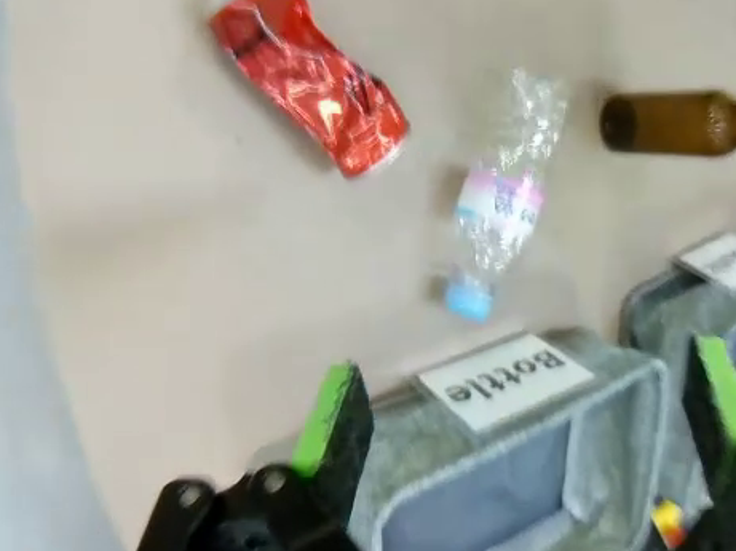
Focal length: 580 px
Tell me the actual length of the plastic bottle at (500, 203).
about 16.9 cm

